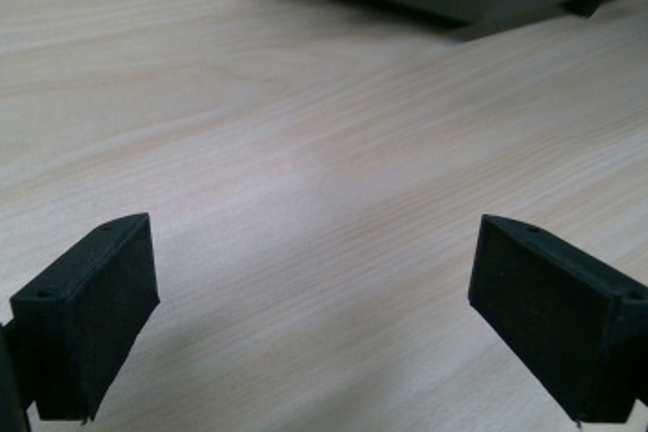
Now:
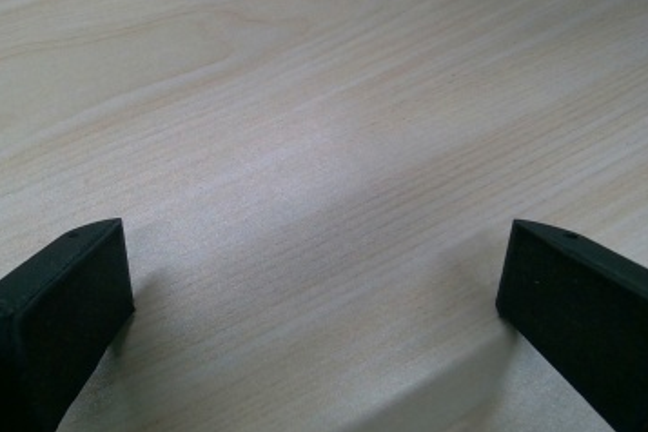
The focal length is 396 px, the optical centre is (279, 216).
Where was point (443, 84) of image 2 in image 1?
[393, 141]
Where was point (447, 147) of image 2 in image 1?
[395, 192]
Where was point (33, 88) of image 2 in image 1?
[46, 121]
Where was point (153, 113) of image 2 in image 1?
[154, 150]
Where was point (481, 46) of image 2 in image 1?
[423, 113]
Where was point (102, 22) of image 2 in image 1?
[109, 68]
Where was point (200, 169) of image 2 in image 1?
[195, 200]
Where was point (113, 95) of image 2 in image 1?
[119, 132]
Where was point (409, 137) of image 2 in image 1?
[365, 182]
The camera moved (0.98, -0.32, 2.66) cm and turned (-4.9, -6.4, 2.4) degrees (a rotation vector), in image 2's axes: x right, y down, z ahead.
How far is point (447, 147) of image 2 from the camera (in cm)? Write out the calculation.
Same point in image 1: (395, 192)
Lens distortion: small
Without the rotation = (395, 192) rotated by (4.9, 6.4, -2.4) degrees = (444, 150)
Shift in x = 444 − 447 = -3 px, too small to triangulate
Estimated depth ≈ 13.7 cm
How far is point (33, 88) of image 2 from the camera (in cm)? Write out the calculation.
Same point in image 1: (46, 121)
Lens distortion: small
Without the rotation = (46, 121) rotated by (4.9, 6.4, -2.4) degrees = (93, 100)
Shift in x = 93 − 33 = 60 px
Pixels from centre = 93 − 279 = -186 px
Depth = (focal length × move right − pixels from centre × move ahead) / shift = (396 × 0.98 − (-186) × 2.66) / 60 = (388.08 − (-494.76)) / 60 = 882.84 / 60 = 14.7 cm
